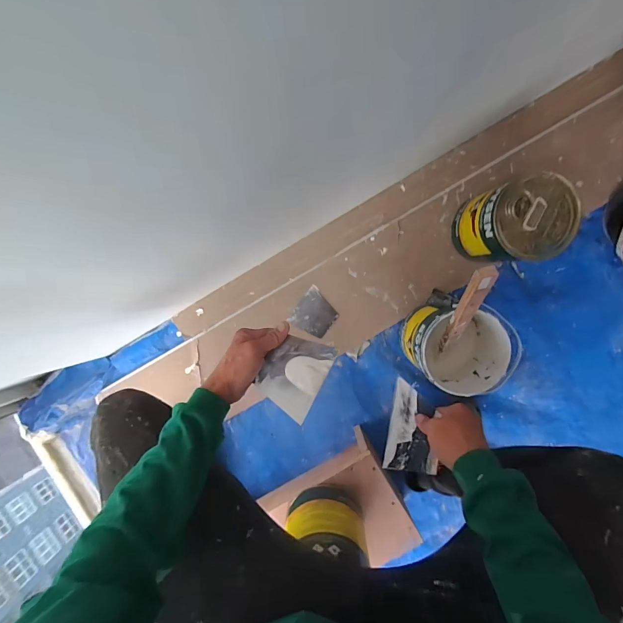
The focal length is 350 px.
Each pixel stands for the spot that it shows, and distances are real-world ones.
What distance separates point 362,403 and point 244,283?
41.8 cm

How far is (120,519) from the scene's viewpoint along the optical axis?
0.325 m

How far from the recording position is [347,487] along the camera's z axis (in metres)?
0.735

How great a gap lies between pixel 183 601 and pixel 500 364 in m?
0.645

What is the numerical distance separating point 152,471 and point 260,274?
570 mm

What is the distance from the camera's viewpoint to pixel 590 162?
0.849 meters

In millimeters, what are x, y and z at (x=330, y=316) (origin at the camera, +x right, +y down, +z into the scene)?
(46, 12, 870)

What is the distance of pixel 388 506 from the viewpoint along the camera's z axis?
72.7 centimetres

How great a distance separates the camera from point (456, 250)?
85.0 cm

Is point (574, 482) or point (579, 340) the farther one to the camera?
point (579, 340)

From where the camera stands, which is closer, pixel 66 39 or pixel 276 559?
pixel 276 559

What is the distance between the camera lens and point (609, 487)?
42.0 centimetres

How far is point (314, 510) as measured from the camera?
651 mm

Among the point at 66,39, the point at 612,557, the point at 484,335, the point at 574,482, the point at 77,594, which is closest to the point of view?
the point at 77,594

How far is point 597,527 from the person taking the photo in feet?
1.300

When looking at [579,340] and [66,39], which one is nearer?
[66,39]

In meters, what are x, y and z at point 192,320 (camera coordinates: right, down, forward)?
(-0.298, 0.022, 0.882)

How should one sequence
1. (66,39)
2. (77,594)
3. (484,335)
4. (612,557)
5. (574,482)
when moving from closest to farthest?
1. (77,594)
2. (612,557)
3. (574,482)
4. (66,39)
5. (484,335)

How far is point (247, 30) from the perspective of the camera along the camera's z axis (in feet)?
2.646

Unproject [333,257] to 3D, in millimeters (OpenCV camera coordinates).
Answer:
(55, -131, 859)

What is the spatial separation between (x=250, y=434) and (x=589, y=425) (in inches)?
33.55

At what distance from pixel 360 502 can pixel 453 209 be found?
0.697 metres

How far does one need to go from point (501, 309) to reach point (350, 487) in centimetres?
54.7
